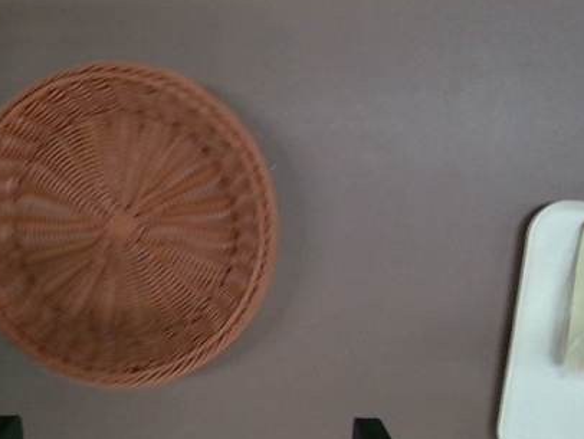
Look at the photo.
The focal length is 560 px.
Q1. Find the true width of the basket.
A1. 11.5 inches

